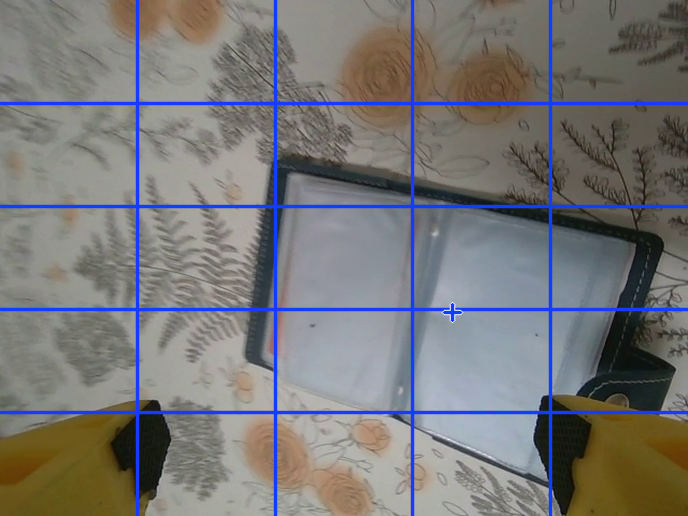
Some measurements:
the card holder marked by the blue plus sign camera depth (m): 0.168
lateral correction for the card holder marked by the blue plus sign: right
